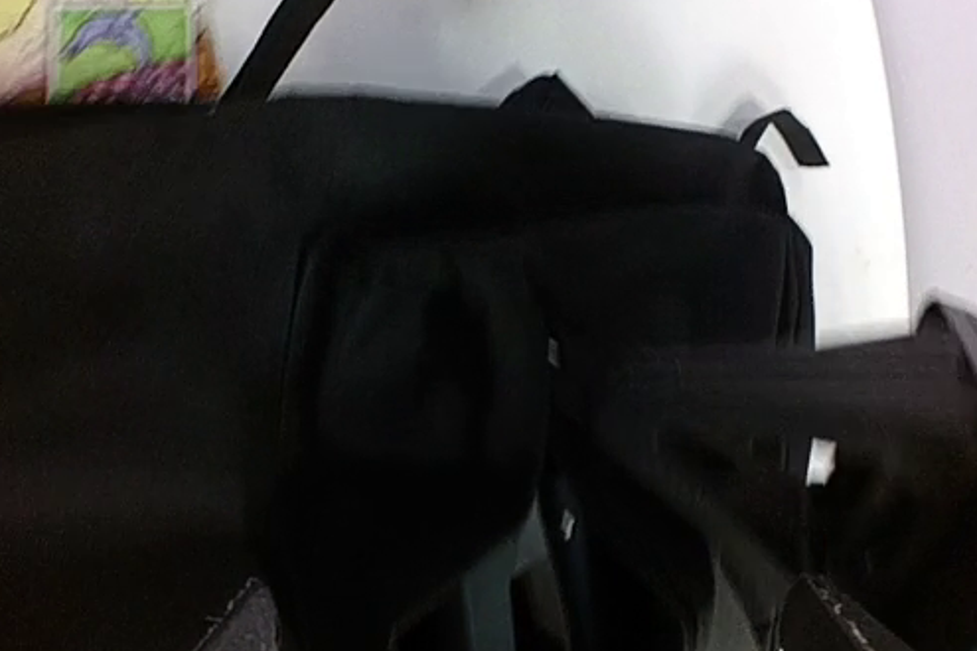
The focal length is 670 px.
Operator: what depth is the strap @ column 802, row 146 at
No need to be exact. Tell me briefly.
Robot: Roughly 440mm.
Operator: Before grasping the strap @ column 802, row 146, does the gripper need to go left? Return a boolean.
Robot: false
